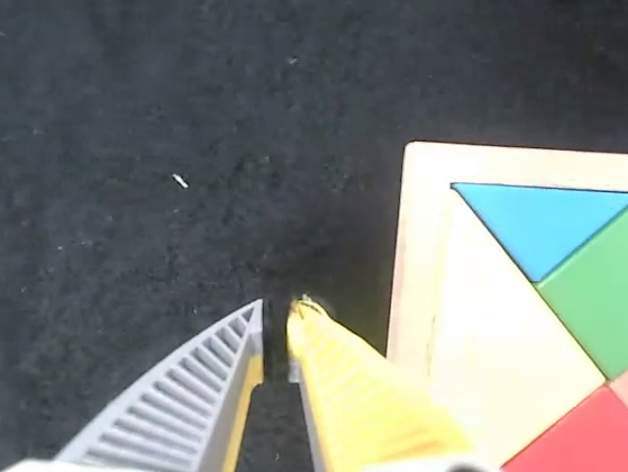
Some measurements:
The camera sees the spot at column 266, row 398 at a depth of 14 centimeters.
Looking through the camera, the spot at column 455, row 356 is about 14 centimeters away.
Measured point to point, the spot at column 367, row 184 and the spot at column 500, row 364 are 6 centimeters apart.
